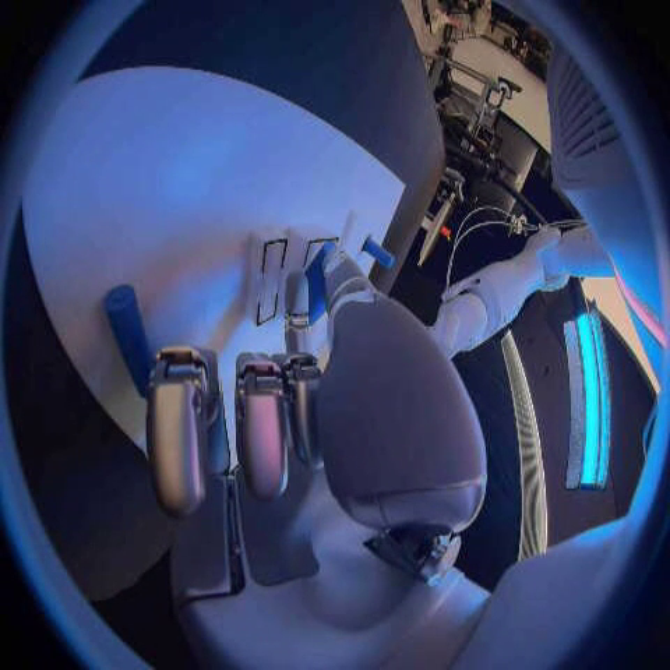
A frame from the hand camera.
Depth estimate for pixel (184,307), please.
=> Approximately 8.6 cm
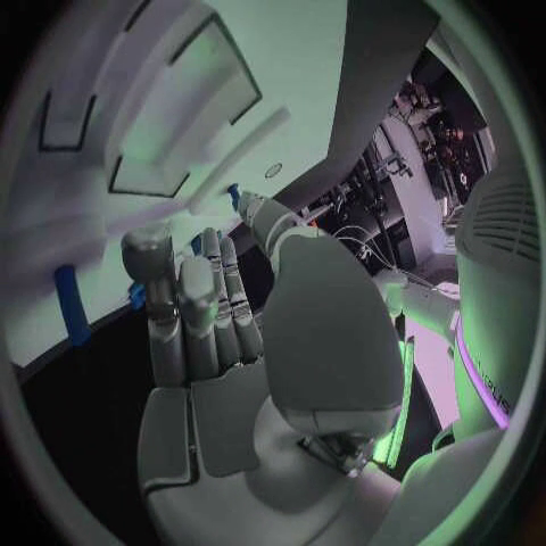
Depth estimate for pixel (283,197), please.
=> Approximately 29.8 cm
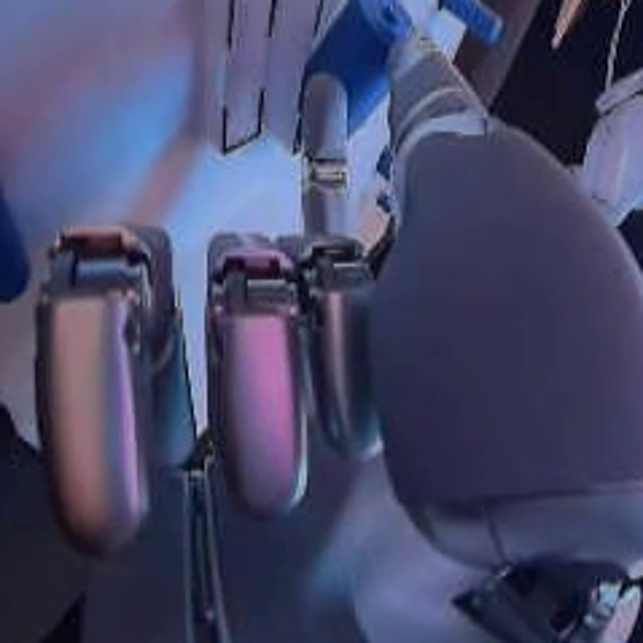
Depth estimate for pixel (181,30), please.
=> Approximately 9.1 cm
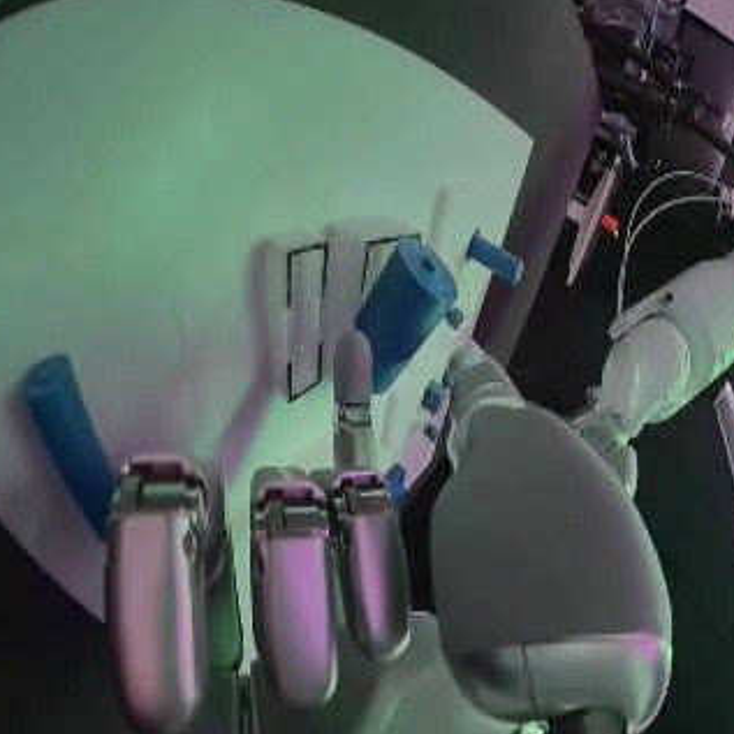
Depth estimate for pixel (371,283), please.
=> Approximately 13.7 cm
